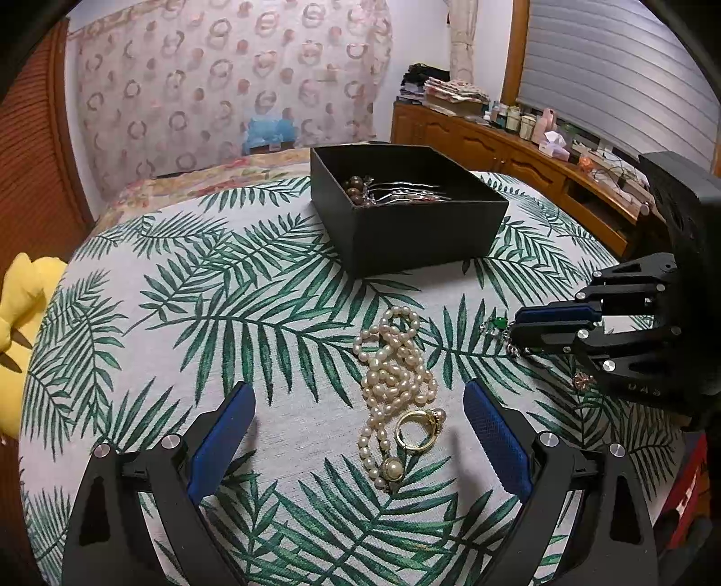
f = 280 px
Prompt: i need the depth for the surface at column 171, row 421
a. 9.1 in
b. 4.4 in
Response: b

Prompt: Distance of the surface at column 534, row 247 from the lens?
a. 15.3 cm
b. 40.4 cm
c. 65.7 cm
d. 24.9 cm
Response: d

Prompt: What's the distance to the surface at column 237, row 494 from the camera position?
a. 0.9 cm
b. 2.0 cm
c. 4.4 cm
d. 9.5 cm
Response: d

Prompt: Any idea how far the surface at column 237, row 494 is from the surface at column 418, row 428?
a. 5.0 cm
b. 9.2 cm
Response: b

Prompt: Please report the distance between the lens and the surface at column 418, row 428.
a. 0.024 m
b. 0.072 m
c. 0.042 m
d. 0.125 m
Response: d

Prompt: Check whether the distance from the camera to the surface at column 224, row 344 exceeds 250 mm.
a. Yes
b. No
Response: b

